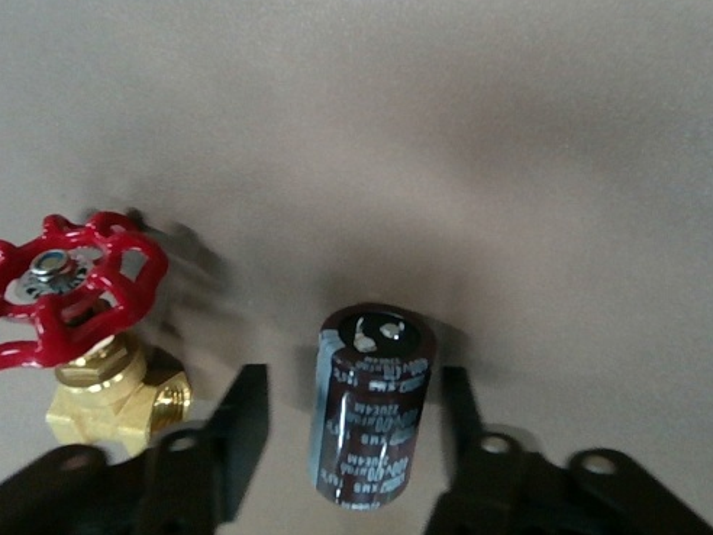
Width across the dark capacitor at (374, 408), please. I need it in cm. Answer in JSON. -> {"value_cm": 2.7}
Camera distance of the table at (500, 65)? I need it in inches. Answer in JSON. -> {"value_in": 5.2}
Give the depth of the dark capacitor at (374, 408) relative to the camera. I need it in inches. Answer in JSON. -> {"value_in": 5.4}
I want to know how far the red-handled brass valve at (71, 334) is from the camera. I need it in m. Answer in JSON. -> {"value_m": 0.130}
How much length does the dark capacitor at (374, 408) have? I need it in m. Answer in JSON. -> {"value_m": 0.054}
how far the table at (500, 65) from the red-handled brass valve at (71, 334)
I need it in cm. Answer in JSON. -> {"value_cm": 11.8}
